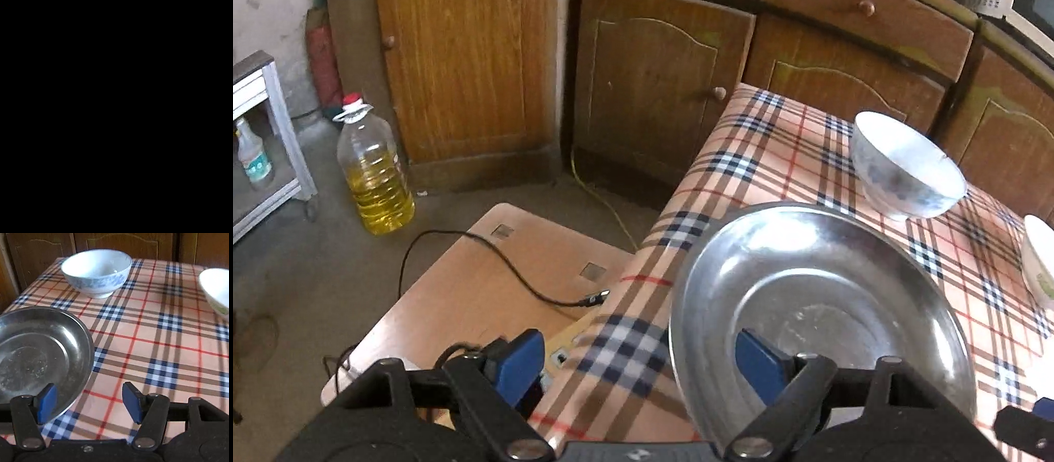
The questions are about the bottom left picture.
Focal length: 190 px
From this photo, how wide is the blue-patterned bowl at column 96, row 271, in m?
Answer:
0.114m, roughly.
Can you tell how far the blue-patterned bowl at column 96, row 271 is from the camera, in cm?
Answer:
38.5cm from the camera.
